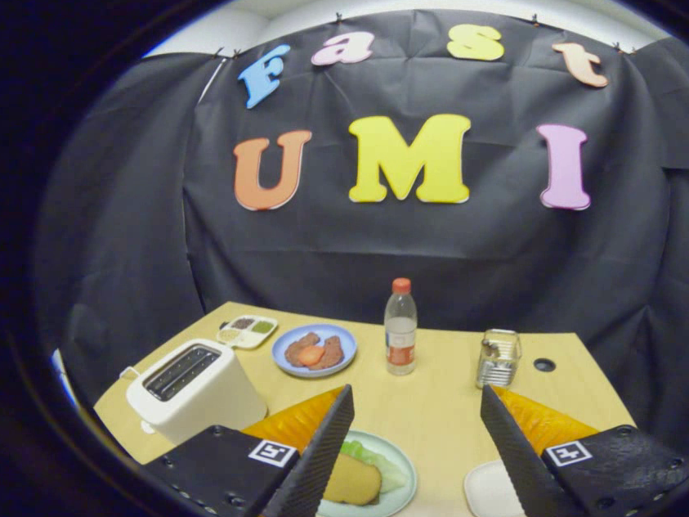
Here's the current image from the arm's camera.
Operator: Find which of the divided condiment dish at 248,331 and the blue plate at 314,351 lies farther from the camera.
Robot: divided condiment dish
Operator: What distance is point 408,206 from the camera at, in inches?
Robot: 29.5
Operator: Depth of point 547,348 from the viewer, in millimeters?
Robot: 472
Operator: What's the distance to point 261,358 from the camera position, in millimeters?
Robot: 598
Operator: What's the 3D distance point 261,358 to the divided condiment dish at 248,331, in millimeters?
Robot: 119
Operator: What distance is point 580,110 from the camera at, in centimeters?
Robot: 43.0
